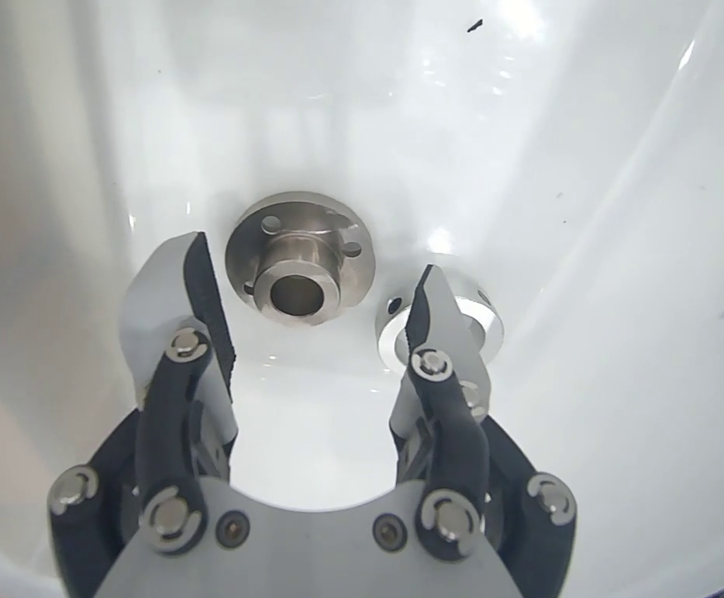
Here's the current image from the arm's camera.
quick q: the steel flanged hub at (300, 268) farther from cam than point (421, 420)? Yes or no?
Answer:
yes
